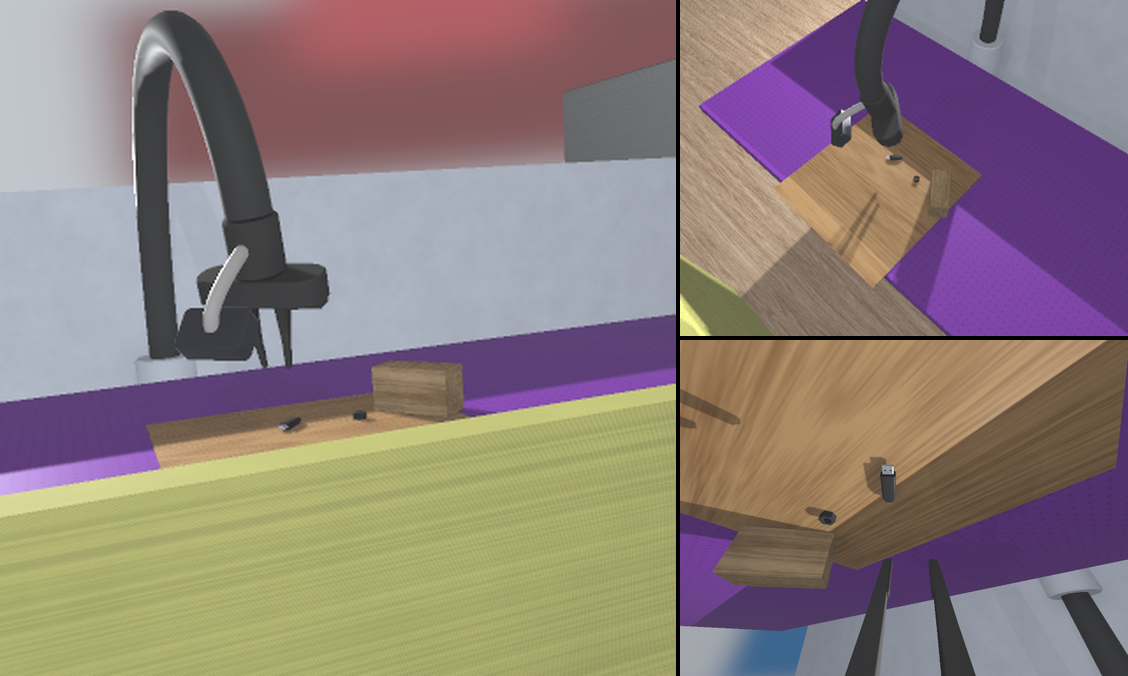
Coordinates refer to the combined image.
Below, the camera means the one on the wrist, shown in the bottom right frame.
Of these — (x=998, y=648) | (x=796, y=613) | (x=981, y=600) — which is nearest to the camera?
(x=998, y=648)

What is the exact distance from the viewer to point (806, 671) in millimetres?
896

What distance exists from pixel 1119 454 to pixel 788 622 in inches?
39.46

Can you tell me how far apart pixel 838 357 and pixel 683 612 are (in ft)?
2.811

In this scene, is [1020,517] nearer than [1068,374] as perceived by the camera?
No

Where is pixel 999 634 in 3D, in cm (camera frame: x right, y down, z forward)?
(24.2, 32.1, 45.1)

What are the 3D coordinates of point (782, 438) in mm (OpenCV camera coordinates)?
(-75, -42, 108)

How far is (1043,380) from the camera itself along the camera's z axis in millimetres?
88

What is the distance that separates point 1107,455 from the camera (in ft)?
0.401

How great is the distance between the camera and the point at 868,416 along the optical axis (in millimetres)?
99

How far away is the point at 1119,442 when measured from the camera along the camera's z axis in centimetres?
11.7

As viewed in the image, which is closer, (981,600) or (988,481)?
(988,481)

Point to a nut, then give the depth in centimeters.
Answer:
(827,515), 16.1 centimeters

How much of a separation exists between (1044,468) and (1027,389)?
65 mm

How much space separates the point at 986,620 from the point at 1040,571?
26.2cm

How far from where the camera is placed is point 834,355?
0.259ft

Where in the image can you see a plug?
(888, 483)

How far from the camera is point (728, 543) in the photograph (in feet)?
0.694

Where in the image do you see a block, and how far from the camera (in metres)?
(778, 557), 0.165 metres

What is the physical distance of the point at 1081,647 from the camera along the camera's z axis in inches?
13.97
